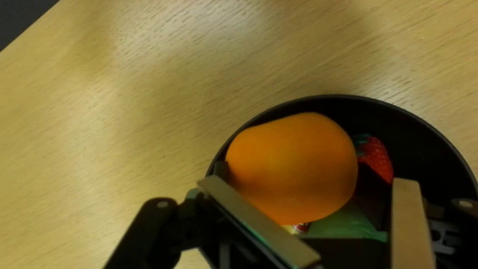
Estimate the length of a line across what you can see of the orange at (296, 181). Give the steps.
True span ≈ 5.9 cm
Edge pixels: (278, 119), (309, 222)
Span in pixels = sqrt((309 - 278)^2 + (222 - 119)^2) = 108 px
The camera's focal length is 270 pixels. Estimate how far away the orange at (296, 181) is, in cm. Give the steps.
Distance = focal length * true span / span in pixels = 270 * 5.9 / 108 = 14.8 cm
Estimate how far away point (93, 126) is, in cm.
27.1
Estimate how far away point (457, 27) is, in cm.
19.4
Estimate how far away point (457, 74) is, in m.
0.20
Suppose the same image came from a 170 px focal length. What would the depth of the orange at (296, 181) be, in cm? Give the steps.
Distance = focal length * true span / span in pixels = 170 * 5.9 / 108 = 9.3 cm
